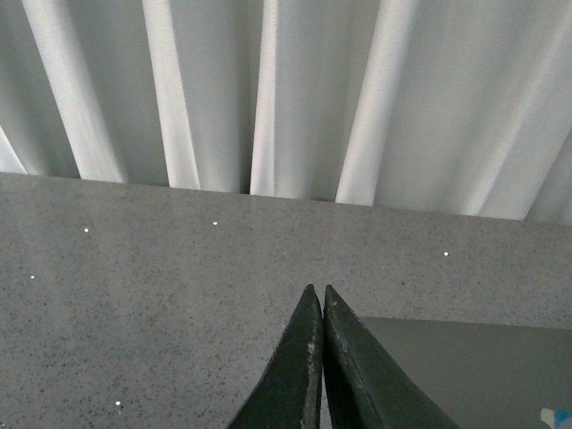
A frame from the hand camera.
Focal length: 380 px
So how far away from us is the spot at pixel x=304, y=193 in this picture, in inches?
It's about 23.0in away.
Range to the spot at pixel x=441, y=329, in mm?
About 379mm from the camera.
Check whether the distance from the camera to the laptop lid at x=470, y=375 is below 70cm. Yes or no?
Yes.
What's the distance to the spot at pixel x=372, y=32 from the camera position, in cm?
The depth is 45.2cm.
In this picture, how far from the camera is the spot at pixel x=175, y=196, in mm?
About 572mm.
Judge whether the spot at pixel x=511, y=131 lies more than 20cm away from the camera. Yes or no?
Yes.
